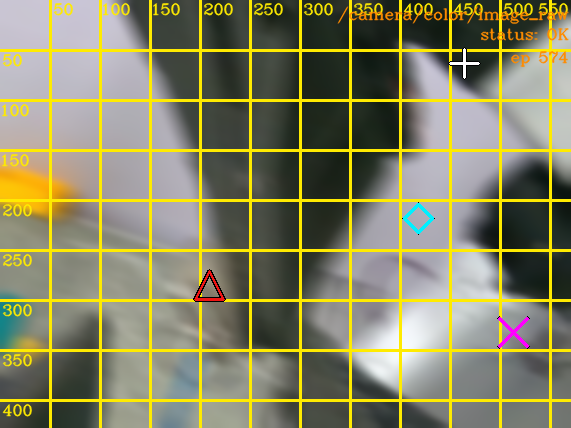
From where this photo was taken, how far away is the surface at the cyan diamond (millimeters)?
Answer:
839 millimeters
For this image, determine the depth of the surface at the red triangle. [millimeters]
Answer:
145 millimeters
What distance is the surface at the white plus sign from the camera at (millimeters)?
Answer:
314 millimeters
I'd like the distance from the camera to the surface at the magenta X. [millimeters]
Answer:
889 millimeters
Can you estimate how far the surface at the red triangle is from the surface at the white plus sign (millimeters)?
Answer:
210 millimeters
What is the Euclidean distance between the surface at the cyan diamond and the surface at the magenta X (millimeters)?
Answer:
202 millimeters
